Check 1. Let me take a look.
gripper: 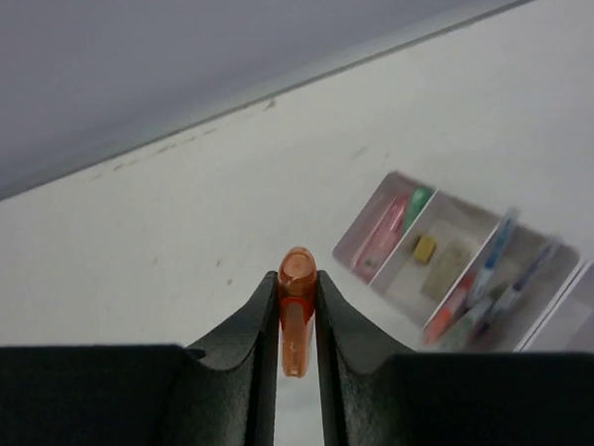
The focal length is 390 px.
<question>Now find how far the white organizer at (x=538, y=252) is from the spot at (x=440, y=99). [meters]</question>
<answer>0.222 m</answer>
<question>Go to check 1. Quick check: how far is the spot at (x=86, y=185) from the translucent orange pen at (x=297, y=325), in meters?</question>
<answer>0.520 m</answer>
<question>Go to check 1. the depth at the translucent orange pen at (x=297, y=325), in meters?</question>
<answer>0.136 m</answer>
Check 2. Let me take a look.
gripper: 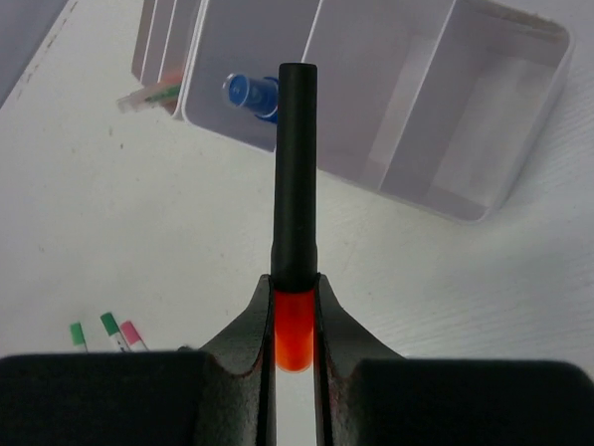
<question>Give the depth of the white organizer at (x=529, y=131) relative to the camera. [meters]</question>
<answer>0.213 m</answer>
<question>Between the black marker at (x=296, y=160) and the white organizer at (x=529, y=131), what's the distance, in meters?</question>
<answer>0.161 m</answer>
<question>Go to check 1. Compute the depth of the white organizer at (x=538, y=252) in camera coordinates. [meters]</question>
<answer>0.241 m</answer>
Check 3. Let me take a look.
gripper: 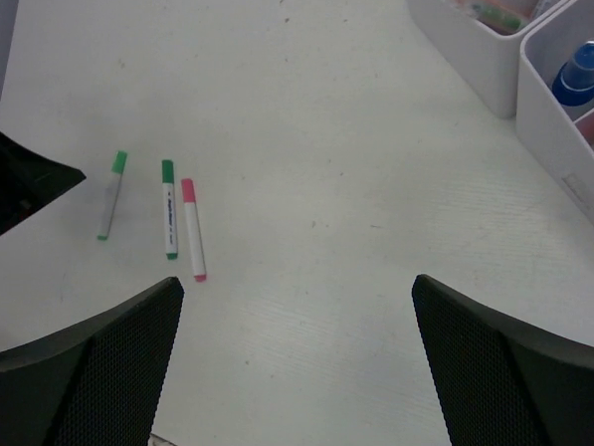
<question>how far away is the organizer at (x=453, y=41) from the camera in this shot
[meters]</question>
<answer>0.294 m</answer>
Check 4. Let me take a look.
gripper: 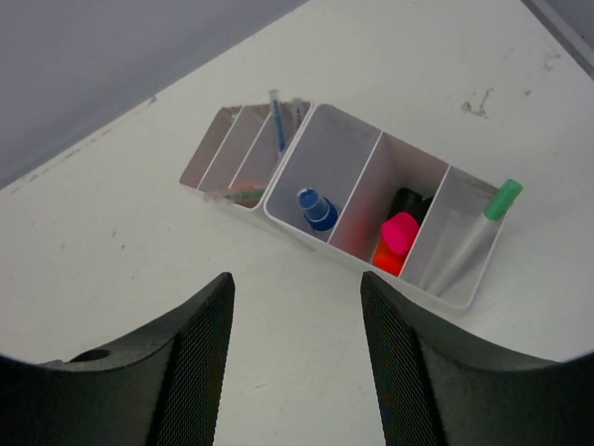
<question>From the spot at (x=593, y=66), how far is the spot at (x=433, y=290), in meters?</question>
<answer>0.265 m</answer>
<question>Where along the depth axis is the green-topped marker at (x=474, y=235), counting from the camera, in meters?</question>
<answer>0.283 m</answer>
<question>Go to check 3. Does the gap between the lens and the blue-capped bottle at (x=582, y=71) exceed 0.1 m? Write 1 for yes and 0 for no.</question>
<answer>1</answer>
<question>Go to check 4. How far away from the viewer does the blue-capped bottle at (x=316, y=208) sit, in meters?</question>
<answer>0.272 m</answer>
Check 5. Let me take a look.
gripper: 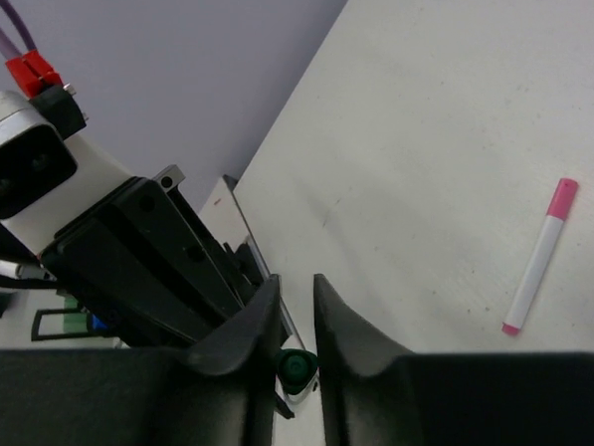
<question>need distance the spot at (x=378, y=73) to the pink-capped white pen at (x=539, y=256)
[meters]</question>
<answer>0.316 m</answer>
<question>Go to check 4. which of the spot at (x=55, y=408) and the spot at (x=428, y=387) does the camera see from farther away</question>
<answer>The spot at (x=428, y=387)</answer>
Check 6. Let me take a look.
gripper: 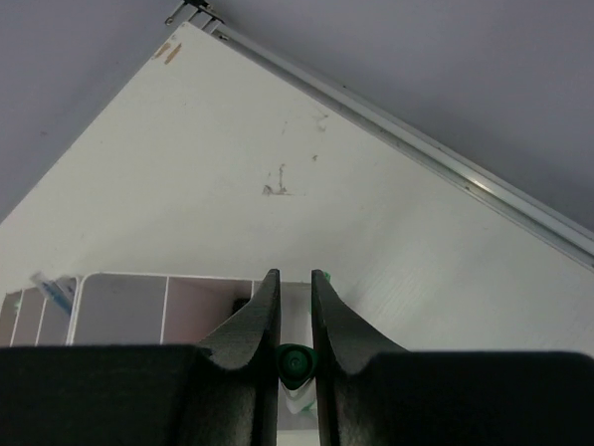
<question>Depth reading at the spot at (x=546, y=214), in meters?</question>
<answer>0.314 m</answer>
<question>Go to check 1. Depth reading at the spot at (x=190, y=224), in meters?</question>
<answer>0.479 m</answer>
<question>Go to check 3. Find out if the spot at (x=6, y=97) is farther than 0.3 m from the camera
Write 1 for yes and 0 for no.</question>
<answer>1</answer>
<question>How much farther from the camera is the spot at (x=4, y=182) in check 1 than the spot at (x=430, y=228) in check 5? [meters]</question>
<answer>0.243 m</answer>
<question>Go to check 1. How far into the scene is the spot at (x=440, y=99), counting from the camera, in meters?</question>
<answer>0.406 m</answer>
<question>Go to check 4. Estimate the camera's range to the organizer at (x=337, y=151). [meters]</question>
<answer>0.311 m</answer>
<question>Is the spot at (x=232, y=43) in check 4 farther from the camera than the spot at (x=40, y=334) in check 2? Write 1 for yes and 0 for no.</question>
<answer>0</answer>
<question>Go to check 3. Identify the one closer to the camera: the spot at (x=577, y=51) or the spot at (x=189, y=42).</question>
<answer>The spot at (x=577, y=51)</answer>
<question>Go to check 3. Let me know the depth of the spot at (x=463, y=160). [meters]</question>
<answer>0.337 m</answer>
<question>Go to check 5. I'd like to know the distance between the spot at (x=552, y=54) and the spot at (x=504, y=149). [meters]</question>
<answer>0.088 m</answer>
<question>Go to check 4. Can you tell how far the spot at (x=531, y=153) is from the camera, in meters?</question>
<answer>0.353 m</answer>
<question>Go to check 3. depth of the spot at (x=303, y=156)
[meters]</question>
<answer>0.407 m</answer>
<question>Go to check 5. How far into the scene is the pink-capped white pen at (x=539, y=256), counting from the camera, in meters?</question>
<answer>0.283 m</answer>
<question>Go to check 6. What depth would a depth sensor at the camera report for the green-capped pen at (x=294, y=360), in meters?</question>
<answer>0.103 m</answer>
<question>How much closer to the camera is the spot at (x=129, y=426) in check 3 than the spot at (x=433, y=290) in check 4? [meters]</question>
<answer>0.234 m</answer>
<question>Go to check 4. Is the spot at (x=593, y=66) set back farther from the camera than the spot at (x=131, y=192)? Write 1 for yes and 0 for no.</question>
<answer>0</answer>
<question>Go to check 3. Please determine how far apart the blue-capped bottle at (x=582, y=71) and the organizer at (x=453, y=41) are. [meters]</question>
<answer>0.120 m</answer>
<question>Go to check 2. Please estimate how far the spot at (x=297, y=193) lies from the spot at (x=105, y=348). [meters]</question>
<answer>0.506 m</answer>
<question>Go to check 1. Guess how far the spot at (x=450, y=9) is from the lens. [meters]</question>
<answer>0.427 m</answer>
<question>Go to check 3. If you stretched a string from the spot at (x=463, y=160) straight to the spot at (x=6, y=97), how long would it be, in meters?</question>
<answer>0.755 m</answer>
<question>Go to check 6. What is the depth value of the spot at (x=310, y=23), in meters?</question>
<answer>0.378 m</answer>
